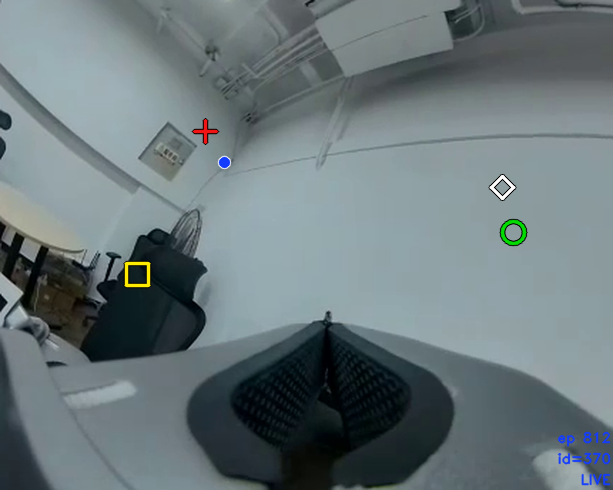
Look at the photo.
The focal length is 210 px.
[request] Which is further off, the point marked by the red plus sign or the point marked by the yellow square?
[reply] the point marked by the red plus sign
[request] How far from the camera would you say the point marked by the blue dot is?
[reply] 2.474 meters
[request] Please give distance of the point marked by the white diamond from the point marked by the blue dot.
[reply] 2.700 meters
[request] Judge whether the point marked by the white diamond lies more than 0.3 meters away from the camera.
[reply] yes
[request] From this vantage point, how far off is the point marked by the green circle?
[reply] 0.508 meters
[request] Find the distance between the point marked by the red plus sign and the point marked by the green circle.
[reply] 2.875 meters
